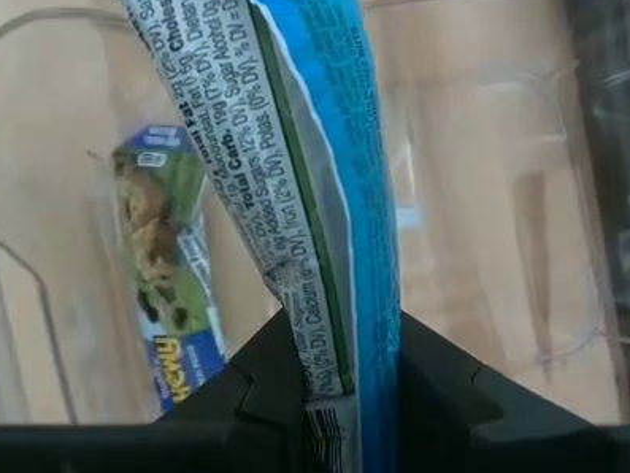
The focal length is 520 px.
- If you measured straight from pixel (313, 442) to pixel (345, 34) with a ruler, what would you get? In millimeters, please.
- 61 millimeters
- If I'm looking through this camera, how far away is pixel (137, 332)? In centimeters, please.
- 21.8 centimeters
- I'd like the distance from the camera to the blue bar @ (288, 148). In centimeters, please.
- 7.1 centimeters
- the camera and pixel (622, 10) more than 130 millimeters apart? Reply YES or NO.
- YES
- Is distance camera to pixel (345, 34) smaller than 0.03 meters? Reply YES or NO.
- NO
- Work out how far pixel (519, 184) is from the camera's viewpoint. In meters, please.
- 0.263 meters
